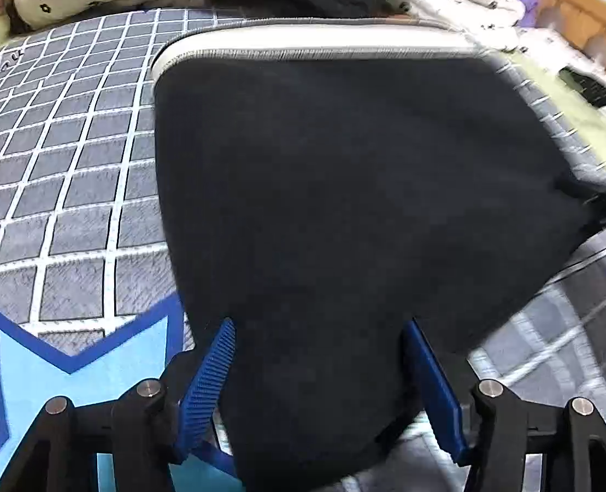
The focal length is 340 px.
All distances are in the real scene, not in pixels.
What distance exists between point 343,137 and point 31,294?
7.59 inches

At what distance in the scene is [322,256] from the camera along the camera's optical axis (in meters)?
0.146

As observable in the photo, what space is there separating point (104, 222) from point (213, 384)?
126 millimetres

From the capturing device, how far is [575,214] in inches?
7.06

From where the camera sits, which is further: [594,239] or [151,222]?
[594,239]

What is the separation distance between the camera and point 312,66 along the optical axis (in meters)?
0.216

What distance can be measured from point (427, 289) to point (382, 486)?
0.292ft

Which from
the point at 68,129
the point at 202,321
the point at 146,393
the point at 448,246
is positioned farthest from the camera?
the point at 68,129

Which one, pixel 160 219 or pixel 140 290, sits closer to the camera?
pixel 140 290

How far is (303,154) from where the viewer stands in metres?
0.172

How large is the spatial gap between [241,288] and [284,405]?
0.051m

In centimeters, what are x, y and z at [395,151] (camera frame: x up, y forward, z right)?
(5.5, 18.6, 5.4)

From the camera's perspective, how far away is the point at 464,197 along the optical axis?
176 millimetres

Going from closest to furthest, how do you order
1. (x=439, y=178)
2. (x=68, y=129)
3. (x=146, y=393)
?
(x=146, y=393)
(x=439, y=178)
(x=68, y=129)

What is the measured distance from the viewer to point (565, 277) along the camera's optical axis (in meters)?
0.195

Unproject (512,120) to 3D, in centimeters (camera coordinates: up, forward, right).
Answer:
(10.4, 22.8, 17.5)

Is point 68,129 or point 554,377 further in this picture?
point 68,129

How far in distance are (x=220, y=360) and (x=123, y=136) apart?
198mm

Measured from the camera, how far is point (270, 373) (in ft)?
0.397

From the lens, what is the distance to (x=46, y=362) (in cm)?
11.3

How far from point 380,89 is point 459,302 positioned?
0.510 ft

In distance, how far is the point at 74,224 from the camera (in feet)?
0.535

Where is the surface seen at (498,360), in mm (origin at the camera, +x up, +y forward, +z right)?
(-60, 147, 100)
